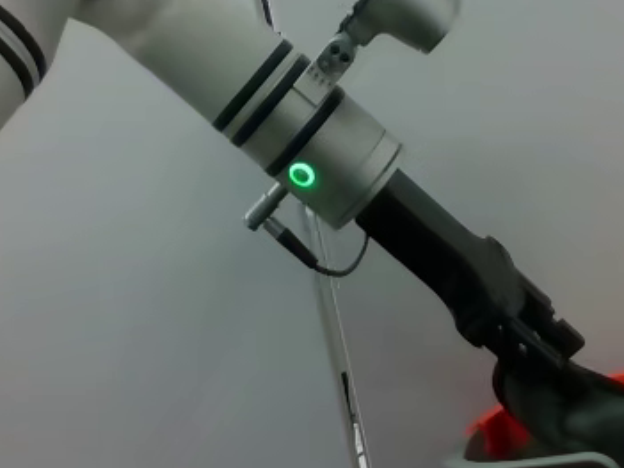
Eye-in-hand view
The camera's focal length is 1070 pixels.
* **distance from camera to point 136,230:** 0.710 meters.
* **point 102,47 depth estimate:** 0.716 meters.
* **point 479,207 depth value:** 0.710 meters.
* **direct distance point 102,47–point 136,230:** 0.122 meters.
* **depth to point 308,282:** 0.707 meters.
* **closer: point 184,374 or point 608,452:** Point 608,452.
